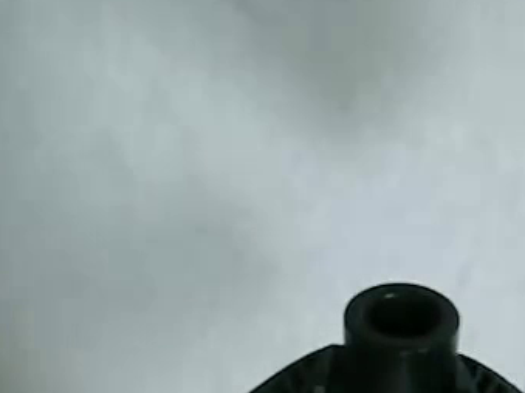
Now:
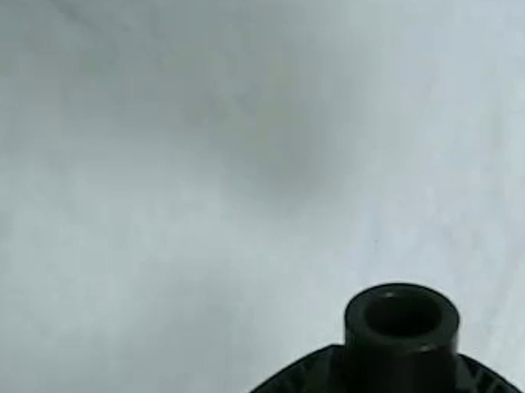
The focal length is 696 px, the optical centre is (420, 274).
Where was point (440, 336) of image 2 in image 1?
on the gripper
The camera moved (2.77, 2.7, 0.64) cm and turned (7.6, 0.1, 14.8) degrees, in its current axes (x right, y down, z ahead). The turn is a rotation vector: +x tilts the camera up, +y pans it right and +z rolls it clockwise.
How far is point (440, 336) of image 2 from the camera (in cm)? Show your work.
Match in image 1: it moves with the camera, so can't triangulate
Estimated depth ~ 12.3 cm
